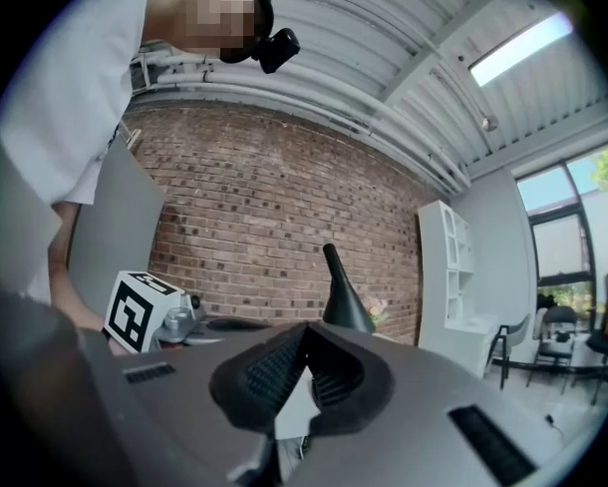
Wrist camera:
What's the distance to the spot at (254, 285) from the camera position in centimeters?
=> 82.6 cm.
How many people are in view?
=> There is one person in view.
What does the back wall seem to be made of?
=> Brick
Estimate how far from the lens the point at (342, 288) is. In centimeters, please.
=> 42.2 cm.
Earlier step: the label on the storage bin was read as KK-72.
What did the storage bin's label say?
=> The storage bin's label said KK-72.
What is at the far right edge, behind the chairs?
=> A large window
